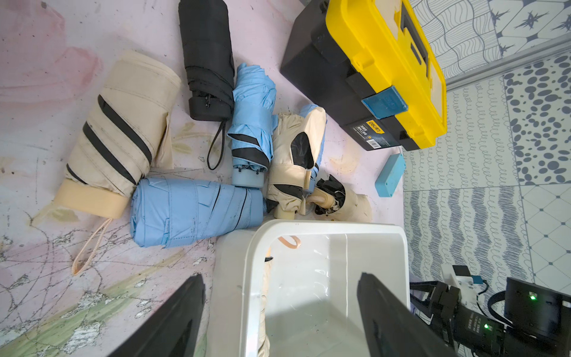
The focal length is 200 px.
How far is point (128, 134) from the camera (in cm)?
19.8
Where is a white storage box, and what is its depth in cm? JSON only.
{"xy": [314, 325], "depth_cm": 37.4}
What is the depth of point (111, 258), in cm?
21.6
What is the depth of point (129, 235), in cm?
22.8
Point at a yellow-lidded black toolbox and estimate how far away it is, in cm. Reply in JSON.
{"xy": [359, 61], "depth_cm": 30.8}
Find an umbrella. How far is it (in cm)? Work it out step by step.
Pixel: (252, 127)
Edge pixels: (244, 186), (260, 67)
Span in pixels = √((260 - 244)² + (186 - 67)²) = 120 px
Actual span ≈ 16.4 cm
Distance from the camera = focal length × actual span / span in pixels = 200 × 16.4 / 120 = 27.3 cm
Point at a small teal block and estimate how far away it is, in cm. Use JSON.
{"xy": [393, 170], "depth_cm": 59.1}
